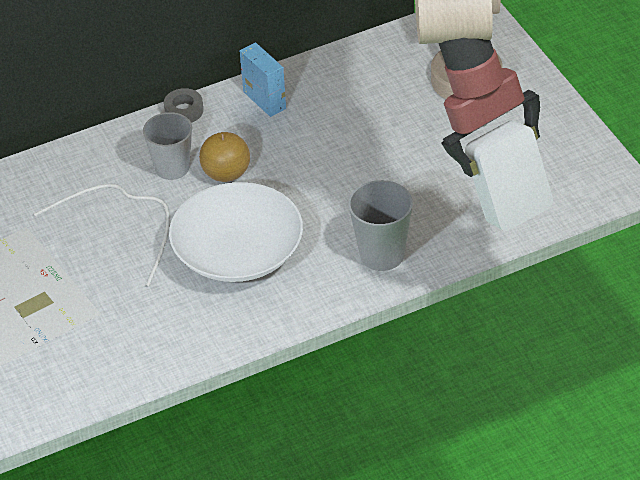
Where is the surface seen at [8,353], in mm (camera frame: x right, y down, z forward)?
(-423, 154, 3167)

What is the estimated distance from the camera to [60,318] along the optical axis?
3.208 metres

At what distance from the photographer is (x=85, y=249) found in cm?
329.9

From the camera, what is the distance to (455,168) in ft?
11.094

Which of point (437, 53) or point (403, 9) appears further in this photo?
point (403, 9)

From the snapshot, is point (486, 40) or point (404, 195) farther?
point (404, 195)

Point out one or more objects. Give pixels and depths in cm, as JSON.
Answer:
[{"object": "box", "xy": [263, 79], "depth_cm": 343.1}]

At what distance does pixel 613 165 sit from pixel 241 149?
537mm

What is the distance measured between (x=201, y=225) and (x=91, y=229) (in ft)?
0.525

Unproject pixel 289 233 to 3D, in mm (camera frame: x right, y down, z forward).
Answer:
(-43, -9, 3273)

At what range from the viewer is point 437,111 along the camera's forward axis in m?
3.468

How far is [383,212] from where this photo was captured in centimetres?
325.4

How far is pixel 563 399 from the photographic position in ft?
12.972

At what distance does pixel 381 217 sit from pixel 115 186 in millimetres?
403

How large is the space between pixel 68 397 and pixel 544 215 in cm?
72.5

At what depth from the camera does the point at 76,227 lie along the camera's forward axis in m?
3.330

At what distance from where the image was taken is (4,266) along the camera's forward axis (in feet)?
10.767

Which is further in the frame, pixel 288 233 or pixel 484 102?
pixel 288 233
